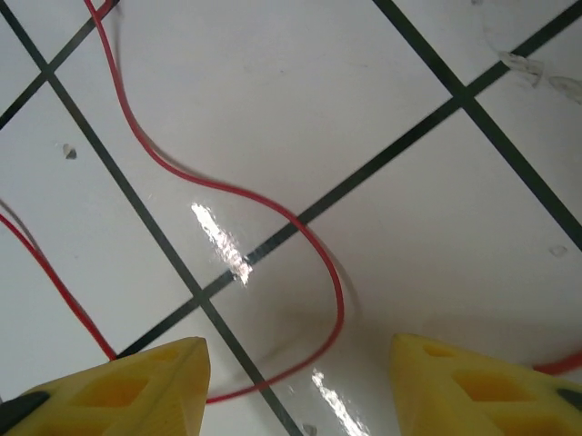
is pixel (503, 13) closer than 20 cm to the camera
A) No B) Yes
B)
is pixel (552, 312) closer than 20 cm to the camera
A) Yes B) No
A)
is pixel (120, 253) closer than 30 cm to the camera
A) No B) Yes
B)
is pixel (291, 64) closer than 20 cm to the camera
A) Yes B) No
A)
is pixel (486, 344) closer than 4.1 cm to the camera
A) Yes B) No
B)
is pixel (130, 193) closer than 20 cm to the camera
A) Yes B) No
A)
